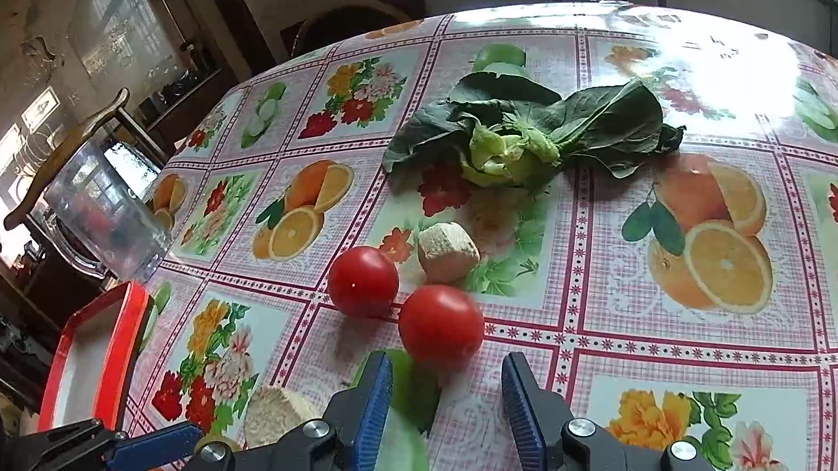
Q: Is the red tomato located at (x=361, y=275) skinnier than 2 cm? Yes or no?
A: No
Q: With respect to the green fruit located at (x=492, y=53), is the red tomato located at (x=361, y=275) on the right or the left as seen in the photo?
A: left
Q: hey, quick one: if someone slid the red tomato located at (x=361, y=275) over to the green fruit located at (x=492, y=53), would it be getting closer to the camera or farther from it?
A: farther
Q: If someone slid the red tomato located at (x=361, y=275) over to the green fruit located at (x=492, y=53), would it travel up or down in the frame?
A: up
